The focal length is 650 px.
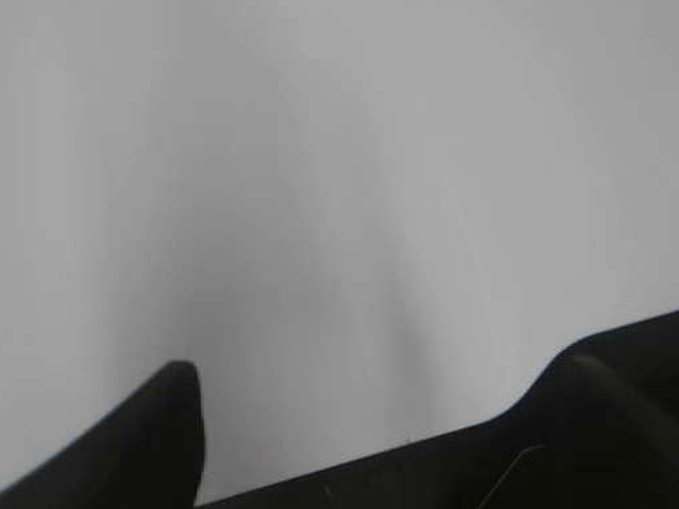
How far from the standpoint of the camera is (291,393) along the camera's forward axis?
291mm

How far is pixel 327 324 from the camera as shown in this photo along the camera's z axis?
0.296 meters

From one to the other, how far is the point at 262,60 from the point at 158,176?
80mm

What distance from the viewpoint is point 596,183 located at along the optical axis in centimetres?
29.6

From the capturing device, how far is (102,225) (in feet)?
1.056

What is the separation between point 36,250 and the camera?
323 millimetres

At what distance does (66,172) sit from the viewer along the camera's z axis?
0.331 metres

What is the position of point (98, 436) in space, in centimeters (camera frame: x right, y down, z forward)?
(-3.3, 2.5, 9.3)

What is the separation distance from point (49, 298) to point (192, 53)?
140 mm

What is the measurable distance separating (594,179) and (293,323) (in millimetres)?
154

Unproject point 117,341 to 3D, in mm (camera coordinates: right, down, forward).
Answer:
(-103, 40, 309)

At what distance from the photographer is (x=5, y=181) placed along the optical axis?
1.097 ft

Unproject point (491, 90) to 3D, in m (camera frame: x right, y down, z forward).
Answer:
(0.075, -0.081, 0.313)

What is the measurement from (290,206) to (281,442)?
0.350 feet

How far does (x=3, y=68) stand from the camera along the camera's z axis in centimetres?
35.1

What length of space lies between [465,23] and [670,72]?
0.101 metres

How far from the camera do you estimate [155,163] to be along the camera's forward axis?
12.83 inches
